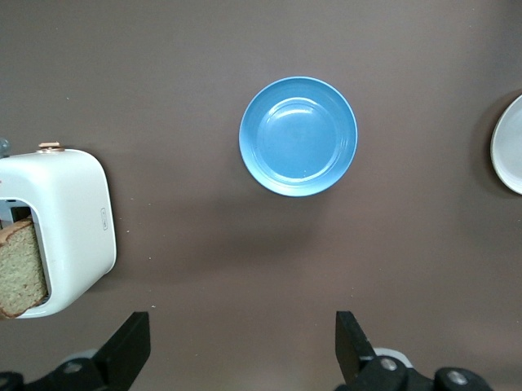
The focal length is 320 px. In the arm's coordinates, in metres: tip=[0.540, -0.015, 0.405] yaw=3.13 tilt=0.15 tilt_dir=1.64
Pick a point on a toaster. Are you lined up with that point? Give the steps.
Toaster: pixel (61, 224)
Where the gripper would land: (254, 178)
Gap right in the image ≈ -0.260 m
Gap up in the image ≈ -0.029 m
Image right, in the arm's axes = (cos(yaw), sin(yaw)) = (cos(3.13), sin(3.13)) = (-1.000, 0.012)
Image up, in the arm's axes = (-sin(yaw), cos(yaw)) = (-0.012, -1.000)
Move = gap right * image right + gap up * image up = -0.260 * (-1.000, 0.012) + (-0.029) * (-0.012, -1.000) = (0.260, 0.026) m
Goal = tip + move = (0.540, -0.015) + (0.260, 0.026) = (0.800, 0.011) m
Length of the move = sqrt(0.260^2 + 0.026^2) = 0.261 m
Lined up (within 0.02 m)? 0.261 >= 0.02, so no
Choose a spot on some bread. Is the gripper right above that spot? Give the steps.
Bread: pixel (19, 269)
Where the gripper would land: (254, 178)
Gap right in the image ≈ -0.296 m
Gap up in the image ≈ -0.074 m
Image right, in the arm's axes = (cos(yaw), sin(yaw)) = (cos(3.13), sin(3.13)) = (-1.000, 0.012)
Image up, in the arm's axes = (-sin(yaw), cos(yaw)) = (-0.012, -1.000)
Move = gap right * image right + gap up * image up = -0.296 * (-1.000, 0.012) + (-0.074) * (-0.012, -1.000) = (0.297, 0.070) m
Goal = tip + move = (0.540, -0.015) + (0.297, 0.070) = (0.837, 0.055) m
Length of the move = sqrt(0.297^2 + 0.070^2) = 0.305 m
Lined up (within 0.02 m)? 0.305 >= 0.02, so no
